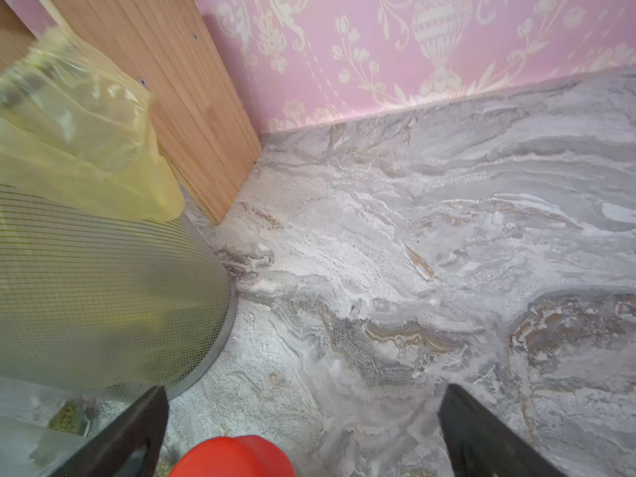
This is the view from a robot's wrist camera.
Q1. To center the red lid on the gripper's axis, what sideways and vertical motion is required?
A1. Left: 2.6 cm and down: 5.0 cm.

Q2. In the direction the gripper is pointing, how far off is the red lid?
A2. About 0.7 cm.

